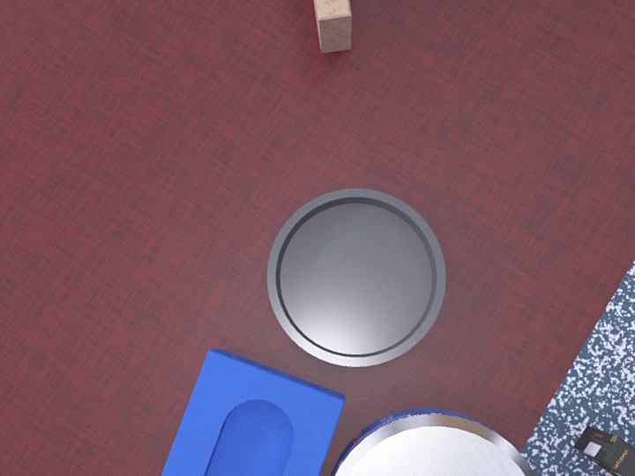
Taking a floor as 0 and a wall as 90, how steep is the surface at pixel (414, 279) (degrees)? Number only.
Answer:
0
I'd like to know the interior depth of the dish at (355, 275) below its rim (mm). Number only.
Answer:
9
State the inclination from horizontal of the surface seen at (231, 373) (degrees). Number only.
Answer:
0
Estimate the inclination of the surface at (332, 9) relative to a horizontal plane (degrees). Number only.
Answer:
0
